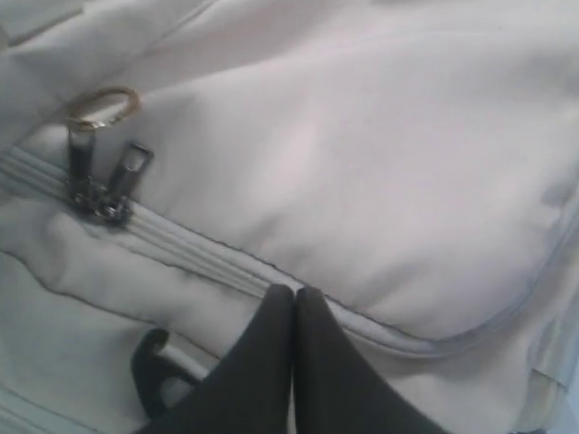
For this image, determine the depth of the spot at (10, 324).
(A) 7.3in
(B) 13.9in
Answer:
A
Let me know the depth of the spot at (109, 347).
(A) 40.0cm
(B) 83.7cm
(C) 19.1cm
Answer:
C
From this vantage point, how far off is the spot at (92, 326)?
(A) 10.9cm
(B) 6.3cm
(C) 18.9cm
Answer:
C
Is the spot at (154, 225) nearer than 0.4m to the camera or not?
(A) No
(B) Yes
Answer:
B
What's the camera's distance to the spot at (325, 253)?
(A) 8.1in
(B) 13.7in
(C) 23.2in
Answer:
A
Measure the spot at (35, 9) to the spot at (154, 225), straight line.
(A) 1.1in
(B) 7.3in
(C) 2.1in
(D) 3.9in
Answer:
D
